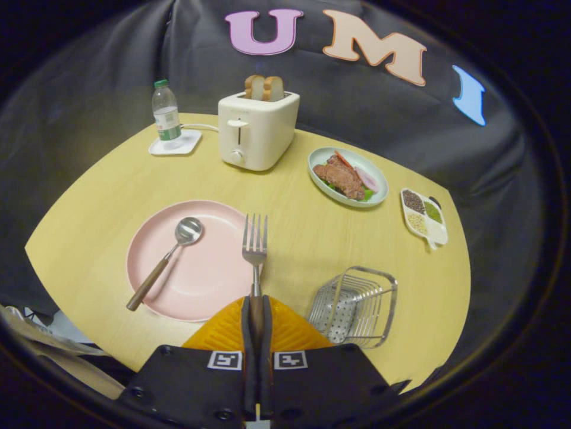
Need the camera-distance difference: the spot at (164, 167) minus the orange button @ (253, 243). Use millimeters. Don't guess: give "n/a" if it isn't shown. n/a
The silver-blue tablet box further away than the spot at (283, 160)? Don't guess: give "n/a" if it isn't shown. n/a
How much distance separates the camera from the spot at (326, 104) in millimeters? 547 millimetres
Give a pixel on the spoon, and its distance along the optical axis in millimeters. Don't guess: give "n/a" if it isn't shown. (169, 253), 248 millimetres
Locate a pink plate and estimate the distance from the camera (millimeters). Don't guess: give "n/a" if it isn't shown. (208, 286), 251 millimetres
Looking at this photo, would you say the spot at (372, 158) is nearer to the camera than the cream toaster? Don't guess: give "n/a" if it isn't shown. no
